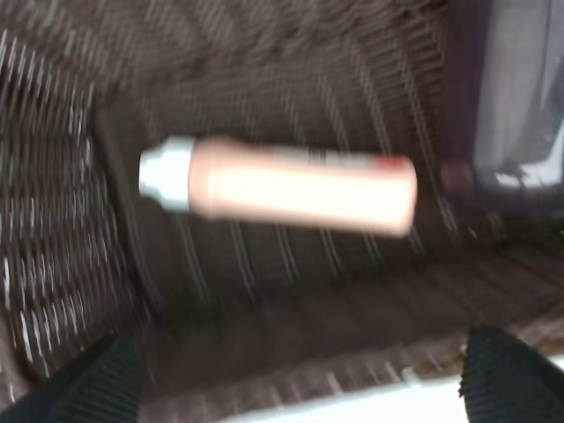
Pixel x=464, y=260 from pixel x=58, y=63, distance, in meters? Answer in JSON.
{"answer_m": 0.211}

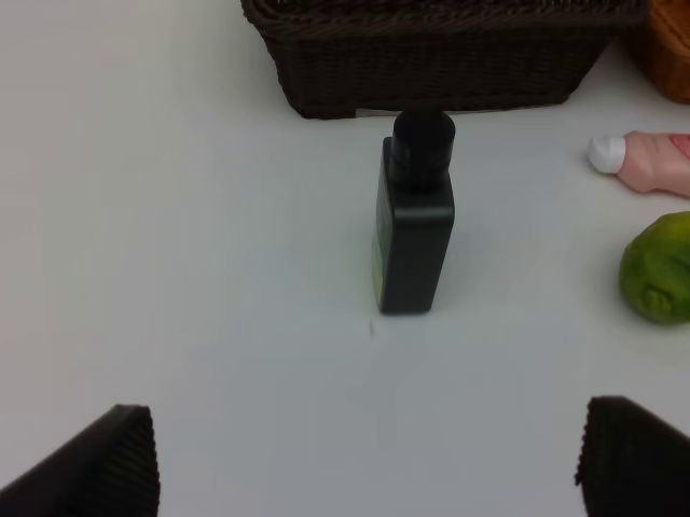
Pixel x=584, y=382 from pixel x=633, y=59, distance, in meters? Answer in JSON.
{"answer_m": 0.326}

